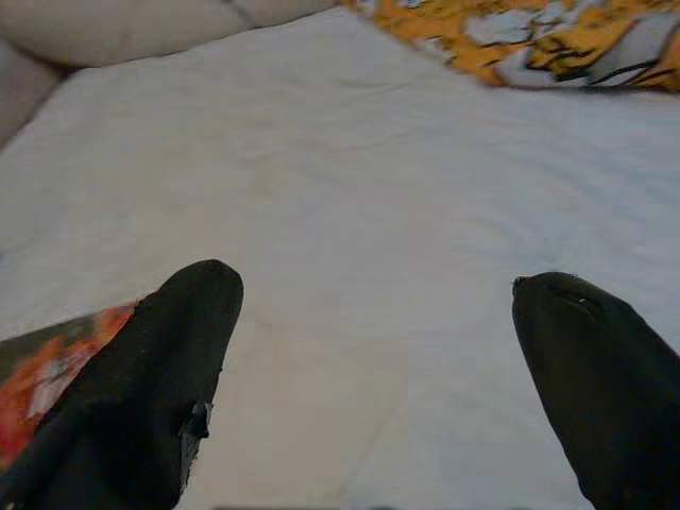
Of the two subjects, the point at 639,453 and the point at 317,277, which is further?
the point at 317,277

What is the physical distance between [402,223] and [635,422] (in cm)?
36.0

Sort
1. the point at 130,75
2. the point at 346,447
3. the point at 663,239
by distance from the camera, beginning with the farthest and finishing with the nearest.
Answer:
the point at 130,75 > the point at 663,239 > the point at 346,447

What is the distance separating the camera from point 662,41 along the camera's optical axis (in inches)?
19.24

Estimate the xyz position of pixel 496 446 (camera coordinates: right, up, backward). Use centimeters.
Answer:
(9.2, -11.2, -25.9)

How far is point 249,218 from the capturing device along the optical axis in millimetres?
461

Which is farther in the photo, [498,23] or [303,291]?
[498,23]

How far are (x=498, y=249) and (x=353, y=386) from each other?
17.6 centimetres

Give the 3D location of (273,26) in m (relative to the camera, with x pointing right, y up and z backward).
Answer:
(-0.158, 0.541, -0.998)

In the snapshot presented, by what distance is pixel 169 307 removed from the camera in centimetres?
7.6

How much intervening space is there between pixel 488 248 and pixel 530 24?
21.56 inches

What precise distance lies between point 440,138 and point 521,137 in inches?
3.59

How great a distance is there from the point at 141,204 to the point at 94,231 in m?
0.06

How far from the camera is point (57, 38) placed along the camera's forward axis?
915mm

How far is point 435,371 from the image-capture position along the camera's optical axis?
29.9 cm

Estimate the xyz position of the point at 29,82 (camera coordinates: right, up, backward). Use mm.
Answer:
(-624, 355, -864)

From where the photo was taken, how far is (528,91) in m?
0.57

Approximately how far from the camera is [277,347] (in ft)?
1.09

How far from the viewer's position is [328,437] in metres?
0.28

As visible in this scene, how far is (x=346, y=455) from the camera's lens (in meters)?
0.27

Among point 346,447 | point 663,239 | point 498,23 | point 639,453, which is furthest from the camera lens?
point 498,23

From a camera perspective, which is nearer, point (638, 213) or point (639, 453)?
point (639, 453)

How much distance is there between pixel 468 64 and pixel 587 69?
6.93 inches
